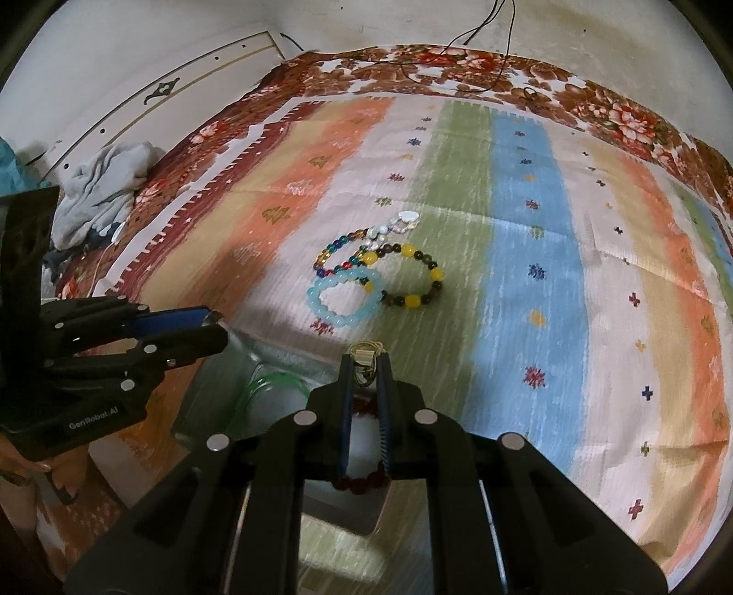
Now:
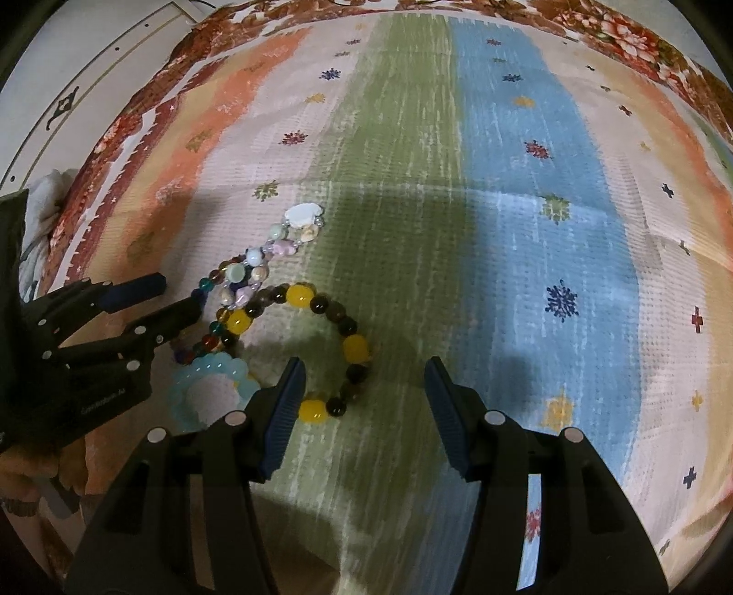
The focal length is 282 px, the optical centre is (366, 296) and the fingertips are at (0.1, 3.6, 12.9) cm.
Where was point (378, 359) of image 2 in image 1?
[447, 282]
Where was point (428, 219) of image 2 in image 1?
[471, 229]
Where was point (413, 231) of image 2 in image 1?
[464, 233]
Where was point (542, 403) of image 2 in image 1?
[528, 311]
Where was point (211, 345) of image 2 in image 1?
[349, 267]
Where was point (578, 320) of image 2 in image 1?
[546, 282]
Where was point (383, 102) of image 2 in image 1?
[448, 168]
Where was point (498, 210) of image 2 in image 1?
[506, 229]
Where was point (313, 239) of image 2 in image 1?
[414, 228]
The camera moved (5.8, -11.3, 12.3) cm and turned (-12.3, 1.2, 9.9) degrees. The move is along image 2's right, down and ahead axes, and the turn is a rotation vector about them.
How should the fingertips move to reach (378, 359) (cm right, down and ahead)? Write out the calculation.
In image 1: (447, 282)
Lens distortion: small
Corrected for the turn = (447, 282) rotated by (12.3, -1.2, -9.9) degrees = (435, 206)
Disparity in y = 206 - 359 = -153 px
Pixels from centre = 206 - 296 = -90 px
Depth = (focal length · move down - pixels from centre · move ahead) / disparity = (282 · (-11.3) - (-90) · 12.3) / (-153) = (-3186.6 - (-1107)) / (-153) = -2079.6 / (-153) = 13.6 cm
Right of the camera = (x - centre x) · depth / focal length = (378 - 366) · 13.6 / 282 = 0.6 cm
Down from the camera = (y - centre y) · depth / focal length = (359 - 296) · 13.6 / 282 = 3.0 cm
Offset = (right, down, depth) - fingertips = (0.6, 3.0, 13.6) - (0.1, 3.6, 12.9) = (0.5, -0.6, 0.7) cm
If I closed now, would that point be between the fingertips? maybe
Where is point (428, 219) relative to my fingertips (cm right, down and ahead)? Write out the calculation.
In image 1: (471, 229)
Lens distortion: too large to triangulate
Estimated depth ≈ 15.4 cm
Right of the camera ≈ 3.5 cm
Down from the camera ≈ -4.4 cm
Offset = (right, down, depth) - fingertips = (3.5, -4.4, 15.4) - (0.1, 3.6, 12.9) = (3.4, -8.0, 2.5) cm
If I closed now, would that point be between the fingertips? no
